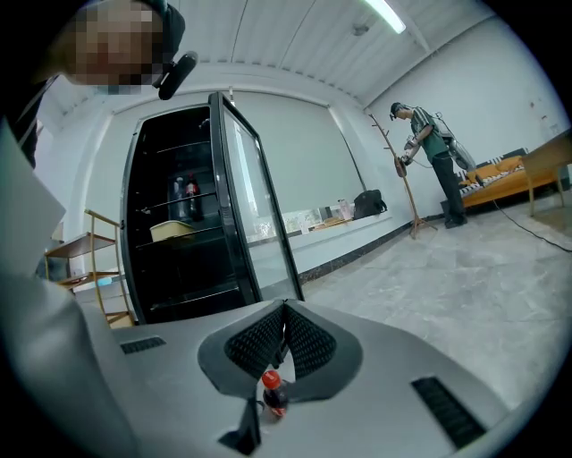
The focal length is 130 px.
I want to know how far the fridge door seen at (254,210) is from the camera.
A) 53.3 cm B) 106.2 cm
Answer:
A) 53.3 cm
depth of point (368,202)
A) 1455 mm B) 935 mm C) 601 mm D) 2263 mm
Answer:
A) 1455 mm
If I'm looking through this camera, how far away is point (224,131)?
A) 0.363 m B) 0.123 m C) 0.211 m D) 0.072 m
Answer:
A) 0.363 m
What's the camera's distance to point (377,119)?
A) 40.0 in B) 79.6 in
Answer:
B) 79.6 in
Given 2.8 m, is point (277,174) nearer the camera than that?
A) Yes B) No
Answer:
A) Yes
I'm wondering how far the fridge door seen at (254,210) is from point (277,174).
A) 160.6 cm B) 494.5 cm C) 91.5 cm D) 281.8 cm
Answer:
C) 91.5 cm
